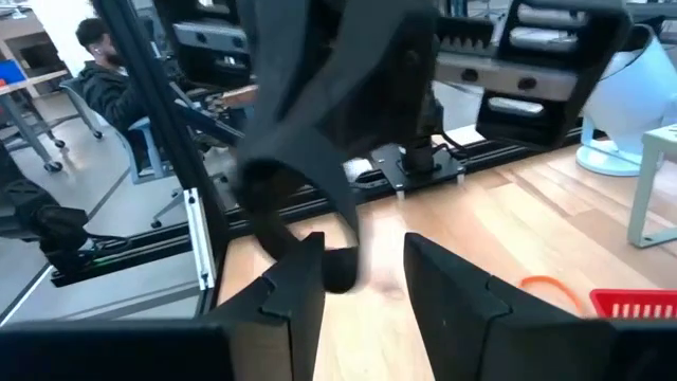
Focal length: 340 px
**For a student exercise: find the displacement, in the gripper frame, from the fingertips to the red basket seen at (x=619, y=303). (Unit: m) Roughly is fine. Answer in JSON. Use signs: + is right and up and forward.**
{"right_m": 0.22, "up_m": -0.13, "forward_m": 0.14}

